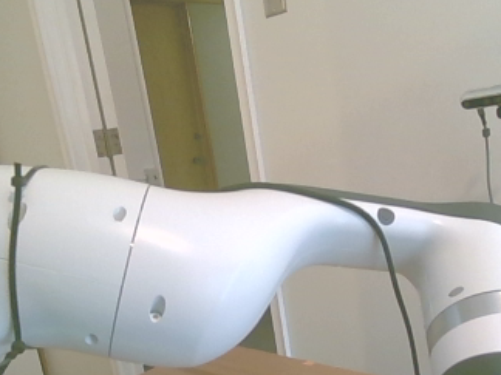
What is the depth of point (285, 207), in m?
0.400
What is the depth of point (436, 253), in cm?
46.3
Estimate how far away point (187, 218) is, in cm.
34.1
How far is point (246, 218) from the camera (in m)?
0.367
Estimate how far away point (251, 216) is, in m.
0.371
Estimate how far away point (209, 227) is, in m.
0.344
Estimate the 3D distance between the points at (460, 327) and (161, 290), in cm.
20.2
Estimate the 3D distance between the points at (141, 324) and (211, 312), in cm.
3.7
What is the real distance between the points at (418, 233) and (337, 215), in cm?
6.9
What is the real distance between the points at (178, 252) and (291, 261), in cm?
9.4
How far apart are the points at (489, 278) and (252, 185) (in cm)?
17.5
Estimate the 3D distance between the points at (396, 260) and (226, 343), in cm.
17.8
